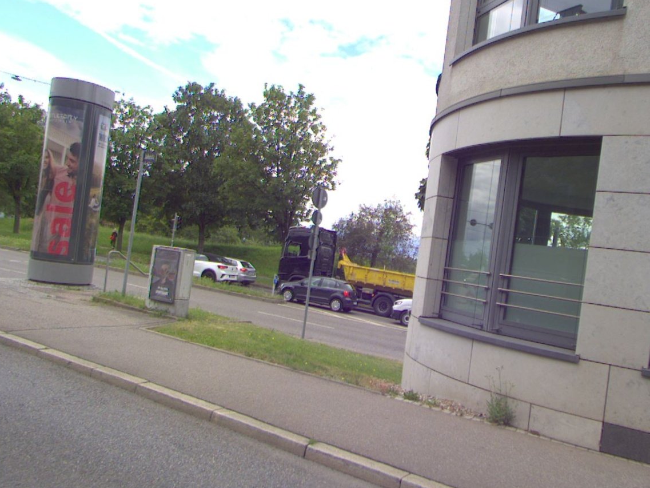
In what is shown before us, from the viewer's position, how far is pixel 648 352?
15.3 ft

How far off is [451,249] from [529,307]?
1397mm

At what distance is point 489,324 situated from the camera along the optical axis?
5.94 m

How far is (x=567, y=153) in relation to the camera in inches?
218

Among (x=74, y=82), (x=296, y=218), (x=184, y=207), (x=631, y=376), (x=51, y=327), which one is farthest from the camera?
(x=184, y=207)

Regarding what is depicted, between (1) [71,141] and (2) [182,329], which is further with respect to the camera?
(1) [71,141]

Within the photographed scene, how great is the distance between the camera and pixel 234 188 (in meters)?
34.3

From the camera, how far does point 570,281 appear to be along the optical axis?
5.35m

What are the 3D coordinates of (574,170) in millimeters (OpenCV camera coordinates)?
(3419, -969, 7495)

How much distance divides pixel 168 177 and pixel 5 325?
1406 inches

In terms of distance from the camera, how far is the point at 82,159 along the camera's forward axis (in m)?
14.3

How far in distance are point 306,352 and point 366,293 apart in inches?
776

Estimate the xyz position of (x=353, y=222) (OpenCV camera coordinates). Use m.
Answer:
(2.04, -1.44, 40.26)

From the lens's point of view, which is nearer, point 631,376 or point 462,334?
point 631,376

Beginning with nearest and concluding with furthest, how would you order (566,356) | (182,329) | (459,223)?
(566,356) → (459,223) → (182,329)

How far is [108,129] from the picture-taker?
14.8 m

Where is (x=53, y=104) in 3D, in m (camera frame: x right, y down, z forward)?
(-6.50, -3.22, 14.26)

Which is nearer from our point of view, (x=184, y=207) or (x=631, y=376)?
(x=631, y=376)

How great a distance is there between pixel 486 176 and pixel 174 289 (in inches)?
222

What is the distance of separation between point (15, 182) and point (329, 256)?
27.0 meters

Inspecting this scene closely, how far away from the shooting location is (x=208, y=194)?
4093cm

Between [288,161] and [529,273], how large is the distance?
89.4ft

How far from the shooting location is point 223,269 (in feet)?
93.8
